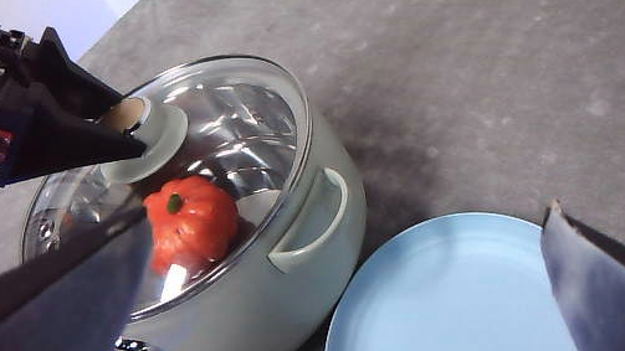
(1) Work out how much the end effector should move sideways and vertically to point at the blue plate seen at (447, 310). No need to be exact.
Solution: 72 mm right and 206 mm down in the gripper's frame.
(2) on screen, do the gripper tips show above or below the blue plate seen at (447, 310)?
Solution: The gripper tips appear above the blue plate seen at (447, 310) in the frame.
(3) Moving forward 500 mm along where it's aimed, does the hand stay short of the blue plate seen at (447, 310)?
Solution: Nope
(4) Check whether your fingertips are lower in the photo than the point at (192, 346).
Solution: Nope.
